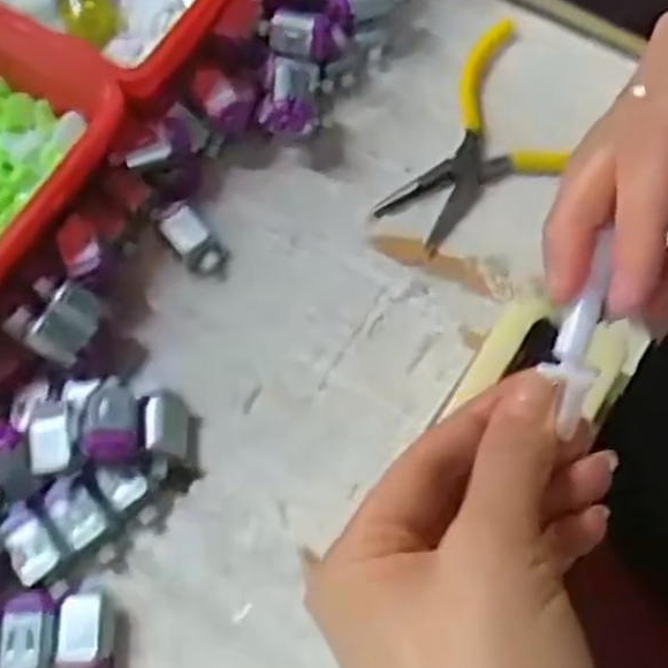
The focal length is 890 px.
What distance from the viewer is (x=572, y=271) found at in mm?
248

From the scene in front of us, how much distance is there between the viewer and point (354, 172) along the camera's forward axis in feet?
1.323

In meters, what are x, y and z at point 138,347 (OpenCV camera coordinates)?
(-0.080, 0.006, 0.371)

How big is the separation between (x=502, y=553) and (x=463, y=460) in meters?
0.046

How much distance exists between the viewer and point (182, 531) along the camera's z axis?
0.336 metres

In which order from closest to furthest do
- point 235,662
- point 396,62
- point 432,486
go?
point 432,486 < point 235,662 < point 396,62

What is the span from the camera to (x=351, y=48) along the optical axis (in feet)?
1.385

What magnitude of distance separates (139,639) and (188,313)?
0.431ft

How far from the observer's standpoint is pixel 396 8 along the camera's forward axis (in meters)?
0.425

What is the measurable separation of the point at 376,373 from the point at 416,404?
2.1 centimetres

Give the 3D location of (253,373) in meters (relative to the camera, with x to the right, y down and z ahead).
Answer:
(-0.032, 0.016, 0.363)

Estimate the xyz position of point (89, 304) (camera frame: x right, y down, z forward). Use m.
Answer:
(-0.095, -0.011, 0.350)

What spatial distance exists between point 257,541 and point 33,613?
81mm

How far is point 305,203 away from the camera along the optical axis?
398mm

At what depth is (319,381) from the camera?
359mm

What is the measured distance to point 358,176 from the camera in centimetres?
40.3

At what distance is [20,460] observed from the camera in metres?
0.336

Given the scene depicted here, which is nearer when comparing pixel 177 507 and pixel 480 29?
pixel 177 507

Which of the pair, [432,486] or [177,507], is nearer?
[432,486]

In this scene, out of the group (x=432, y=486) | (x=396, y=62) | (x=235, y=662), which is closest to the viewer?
(x=432, y=486)

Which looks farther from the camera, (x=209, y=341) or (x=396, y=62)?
(x=396, y=62)

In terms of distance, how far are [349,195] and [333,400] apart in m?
0.098

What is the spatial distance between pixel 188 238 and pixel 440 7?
0.587 ft
